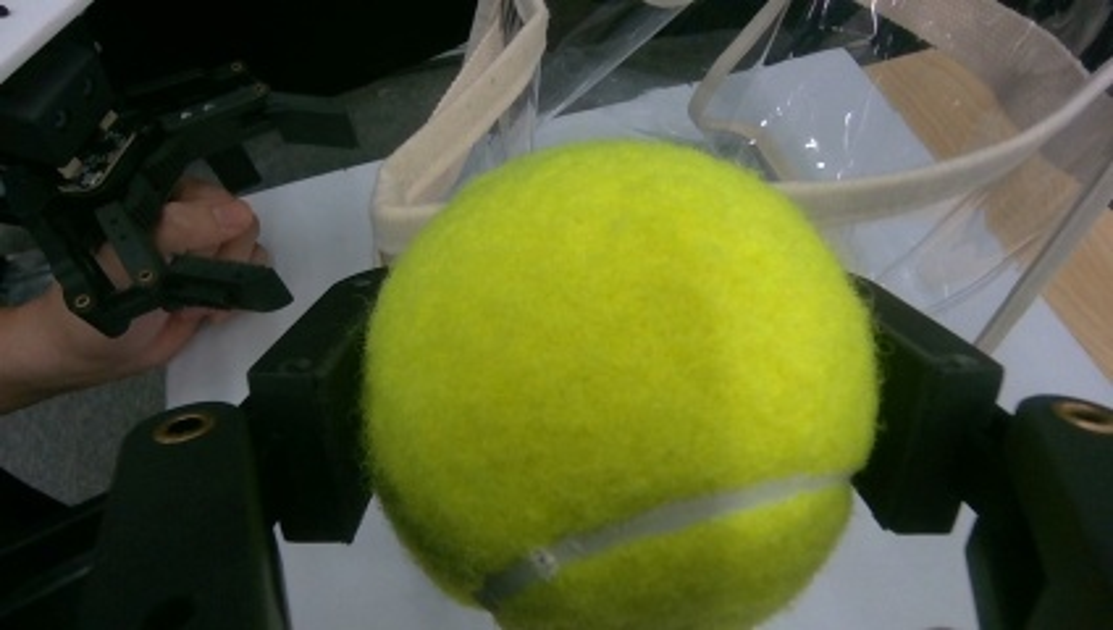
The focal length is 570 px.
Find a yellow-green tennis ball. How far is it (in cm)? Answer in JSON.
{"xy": [618, 381], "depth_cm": 5.7}
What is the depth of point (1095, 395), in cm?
30.2
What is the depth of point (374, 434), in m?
0.069
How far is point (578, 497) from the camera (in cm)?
5.7
